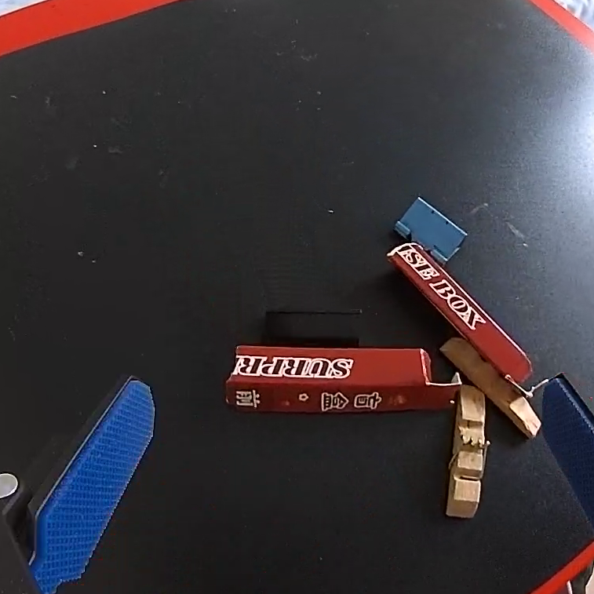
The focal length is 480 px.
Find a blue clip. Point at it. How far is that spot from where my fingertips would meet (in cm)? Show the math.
Where the fingertips would meet: at (346, 377), depth ≈ 13.1 cm
Blue clip: at (421, 224), depth ≈ 24.1 cm
Forward = object depth − fingertip depth = 24.1 − 13.1 = 11.0 cm
Right of the fingertips ≈ 3.7 cm
Down from the fingertips ≈ -4.9 cm
Total distance = √(forward² + right² + down²) = √(11.0² + 3.7² + (-4.9)²) = 12.6 cm
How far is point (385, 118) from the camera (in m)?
0.294
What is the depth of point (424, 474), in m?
0.182
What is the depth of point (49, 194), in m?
0.222
